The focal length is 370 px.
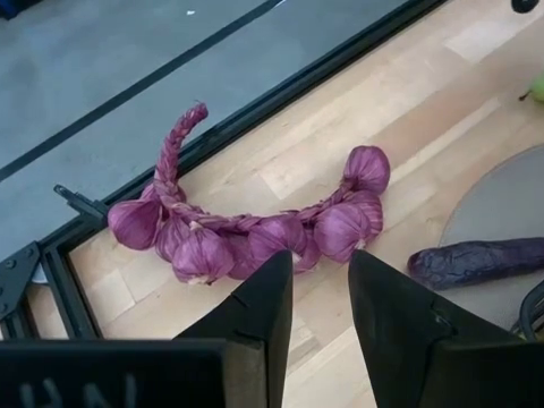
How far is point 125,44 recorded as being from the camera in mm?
2061

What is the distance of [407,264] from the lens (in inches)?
13.33

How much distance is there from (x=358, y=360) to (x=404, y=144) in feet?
0.750

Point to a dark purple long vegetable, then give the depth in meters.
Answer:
[501,260], 0.297 meters

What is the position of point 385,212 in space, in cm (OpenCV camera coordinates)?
(11.5, 0.9, 36.6)

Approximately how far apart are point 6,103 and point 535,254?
2475 mm

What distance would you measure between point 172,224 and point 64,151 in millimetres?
1716

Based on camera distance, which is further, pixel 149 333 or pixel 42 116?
pixel 42 116

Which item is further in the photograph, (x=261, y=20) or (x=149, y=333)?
(x=261, y=20)

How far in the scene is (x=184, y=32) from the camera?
6.600 feet

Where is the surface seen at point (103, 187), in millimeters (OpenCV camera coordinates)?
(-738, -72, 1628)

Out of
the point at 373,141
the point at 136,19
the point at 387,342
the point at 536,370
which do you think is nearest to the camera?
the point at 536,370

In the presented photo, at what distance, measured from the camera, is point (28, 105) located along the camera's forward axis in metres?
1.985

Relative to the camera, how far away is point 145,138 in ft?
5.602

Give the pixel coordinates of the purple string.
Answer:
(244,227)

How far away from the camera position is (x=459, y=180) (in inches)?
14.42

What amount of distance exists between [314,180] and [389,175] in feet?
0.270

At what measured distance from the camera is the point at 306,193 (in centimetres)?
39.3

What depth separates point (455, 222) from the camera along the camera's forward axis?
0.347 metres
